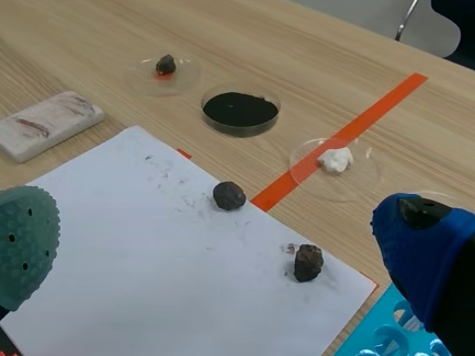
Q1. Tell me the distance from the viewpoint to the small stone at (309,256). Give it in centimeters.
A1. 33.4 cm

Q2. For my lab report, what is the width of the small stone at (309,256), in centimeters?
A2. 2.1 cm

